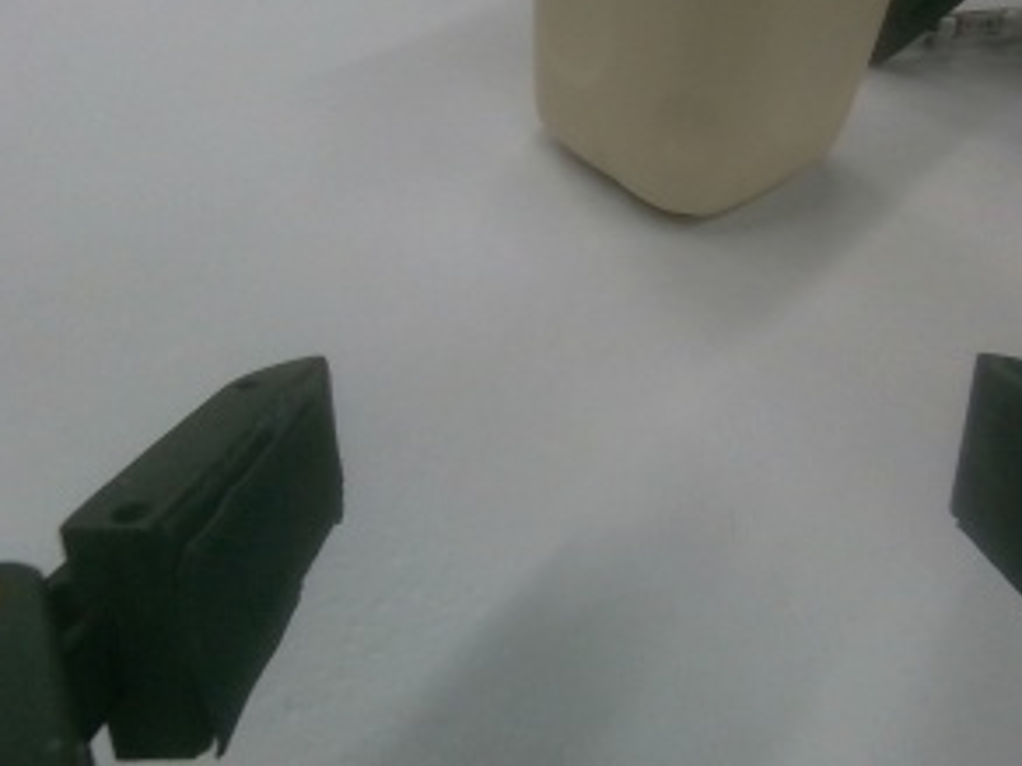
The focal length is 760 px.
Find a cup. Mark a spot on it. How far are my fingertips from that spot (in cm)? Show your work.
Where the fingertips would meet: at (639, 397), depth ≈ 11.4 cm
Cup: at (708, 68), depth ≈ 18.4 cm
Ahead = object depth - fingertip depth = 18.4 - 11.4 = 7.0 cm
Right of the fingertips ≈ 2.3 cm
Down from the fingertips ≈ -7.5 cm
Total distance = sqrt(ahead^2 + right^2 + down^2) = sqrt(7.0^2 + 2.3^2 + (-7.5)^2) = 10.5 cm
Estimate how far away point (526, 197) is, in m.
0.233
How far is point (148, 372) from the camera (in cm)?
18.0
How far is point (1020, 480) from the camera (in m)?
0.084
